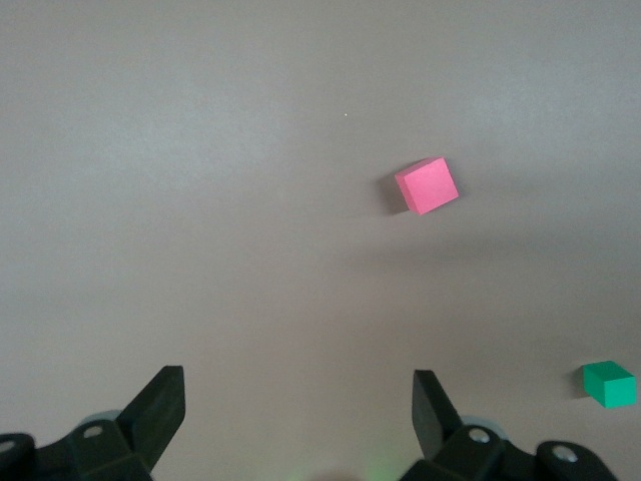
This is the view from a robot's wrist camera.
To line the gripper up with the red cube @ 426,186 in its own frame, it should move 0.15 m to the right and 0.11 m up.
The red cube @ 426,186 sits 0.42 m from the gripper's fingertips.
